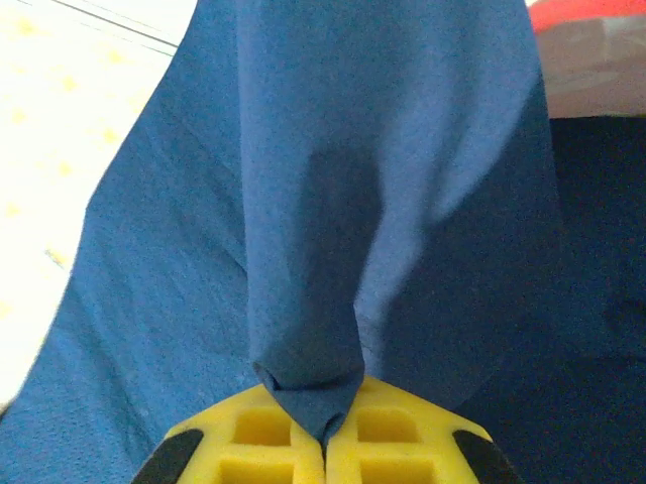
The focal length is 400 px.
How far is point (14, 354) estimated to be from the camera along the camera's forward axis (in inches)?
21.68

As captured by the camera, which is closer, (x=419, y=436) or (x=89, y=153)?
(x=419, y=436)

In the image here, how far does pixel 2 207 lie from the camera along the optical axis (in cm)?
56.0

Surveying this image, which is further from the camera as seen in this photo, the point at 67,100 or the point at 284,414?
the point at 67,100

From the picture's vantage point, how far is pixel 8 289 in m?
0.554

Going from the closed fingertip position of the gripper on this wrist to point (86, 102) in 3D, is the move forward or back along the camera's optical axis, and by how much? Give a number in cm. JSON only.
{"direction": "forward", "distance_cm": 55.4}

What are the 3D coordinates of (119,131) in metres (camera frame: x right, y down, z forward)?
(-0.359, -0.186, 0.678)

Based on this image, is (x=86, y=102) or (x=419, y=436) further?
(x=86, y=102)

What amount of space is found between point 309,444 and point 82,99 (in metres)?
0.756

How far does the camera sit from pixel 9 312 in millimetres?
552

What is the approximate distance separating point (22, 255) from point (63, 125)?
21.3 centimetres

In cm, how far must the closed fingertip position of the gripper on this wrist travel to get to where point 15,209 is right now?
66.3

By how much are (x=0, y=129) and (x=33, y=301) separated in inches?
10.08

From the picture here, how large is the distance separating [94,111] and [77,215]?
179 mm

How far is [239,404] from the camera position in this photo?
0.072 meters

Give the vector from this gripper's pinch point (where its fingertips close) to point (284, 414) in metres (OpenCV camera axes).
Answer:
(-0.008, -0.004, -0.023)

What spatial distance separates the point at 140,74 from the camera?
0.712 m

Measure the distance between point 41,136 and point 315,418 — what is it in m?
0.716

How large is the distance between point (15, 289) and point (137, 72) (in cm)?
41.7

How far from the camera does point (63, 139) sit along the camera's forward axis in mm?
620

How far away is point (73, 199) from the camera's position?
0.620m

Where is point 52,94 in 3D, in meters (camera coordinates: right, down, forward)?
(-0.433, -0.228, 0.617)

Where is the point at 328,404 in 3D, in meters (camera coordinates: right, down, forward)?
(0.000, 0.029, 0.069)

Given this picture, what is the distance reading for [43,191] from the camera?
1.954 ft
